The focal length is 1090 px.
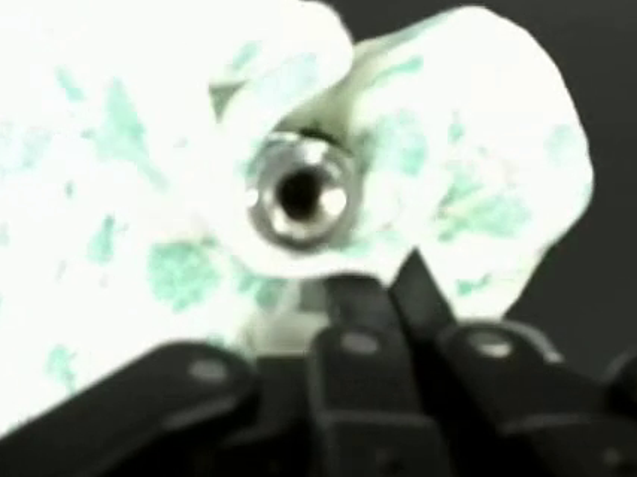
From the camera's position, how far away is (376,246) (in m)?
0.157

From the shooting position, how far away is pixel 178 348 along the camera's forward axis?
121mm

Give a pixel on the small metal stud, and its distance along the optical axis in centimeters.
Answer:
[303, 191], 15.9 centimeters

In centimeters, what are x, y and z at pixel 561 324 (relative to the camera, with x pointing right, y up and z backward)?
(8.4, -3.0, -40.5)

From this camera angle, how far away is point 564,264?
39.3 cm

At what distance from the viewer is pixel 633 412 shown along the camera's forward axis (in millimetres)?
127

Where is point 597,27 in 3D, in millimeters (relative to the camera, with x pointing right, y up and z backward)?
(87, 67, -359)

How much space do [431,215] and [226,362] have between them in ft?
0.183

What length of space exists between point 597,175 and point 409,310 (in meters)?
0.253

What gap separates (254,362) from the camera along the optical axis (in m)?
0.132

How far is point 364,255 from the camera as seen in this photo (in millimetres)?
155

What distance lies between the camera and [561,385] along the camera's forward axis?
12.7 centimetres

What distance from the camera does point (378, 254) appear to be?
156mm
